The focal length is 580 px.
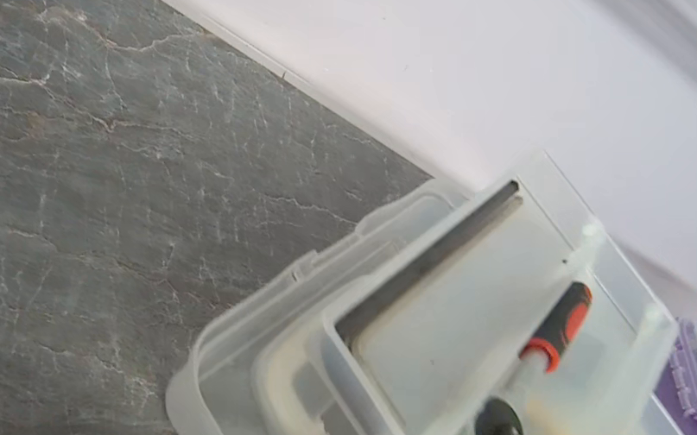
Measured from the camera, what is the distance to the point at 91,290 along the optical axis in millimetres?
290

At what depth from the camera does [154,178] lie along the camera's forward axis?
35.2 centimetres

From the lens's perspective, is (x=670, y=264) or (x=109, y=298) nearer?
(x=109, y=298)

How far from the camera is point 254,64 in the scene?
1.543ft

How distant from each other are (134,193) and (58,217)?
0.171 ft

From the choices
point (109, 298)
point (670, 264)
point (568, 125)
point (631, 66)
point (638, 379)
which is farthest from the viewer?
point (670, 264)

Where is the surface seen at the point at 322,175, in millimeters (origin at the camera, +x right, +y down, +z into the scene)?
(-24, -29, 462)

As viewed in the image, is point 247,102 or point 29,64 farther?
point 247,102

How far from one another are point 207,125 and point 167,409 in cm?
19.4

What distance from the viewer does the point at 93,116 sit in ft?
1.124

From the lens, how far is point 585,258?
13.25 inches

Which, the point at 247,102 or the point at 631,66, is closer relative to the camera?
the point at 247,102

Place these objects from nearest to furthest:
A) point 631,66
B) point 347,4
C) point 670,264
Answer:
point 347,4 < point 631,66 < point 670,264

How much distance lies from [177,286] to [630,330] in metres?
0.244

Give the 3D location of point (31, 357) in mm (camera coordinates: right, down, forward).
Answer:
(-154, 64, 254)

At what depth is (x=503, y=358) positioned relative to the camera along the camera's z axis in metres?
0.266

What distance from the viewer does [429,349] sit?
0.262 meters

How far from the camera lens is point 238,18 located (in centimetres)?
47.5

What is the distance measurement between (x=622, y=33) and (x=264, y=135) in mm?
280

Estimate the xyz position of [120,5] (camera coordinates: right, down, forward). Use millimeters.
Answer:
(-164, -143, 402)

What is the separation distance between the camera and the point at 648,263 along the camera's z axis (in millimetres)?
704

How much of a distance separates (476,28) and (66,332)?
38.2 cm

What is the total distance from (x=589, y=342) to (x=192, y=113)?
27.1cm
